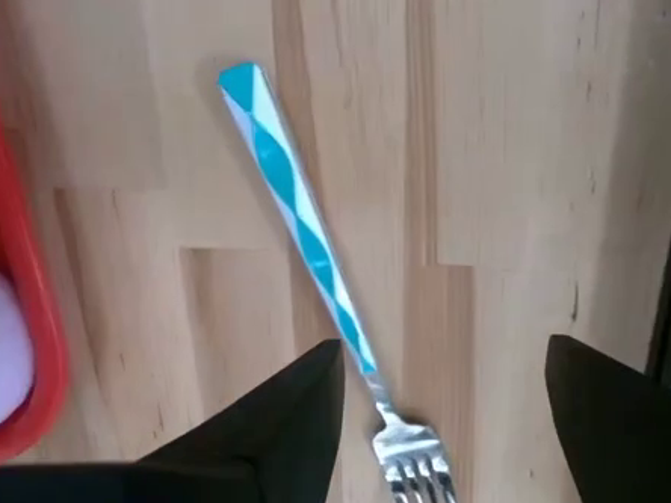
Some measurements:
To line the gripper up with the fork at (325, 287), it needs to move 3.6 cm to the left.
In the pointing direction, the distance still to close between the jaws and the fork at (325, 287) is 7.2 cm.
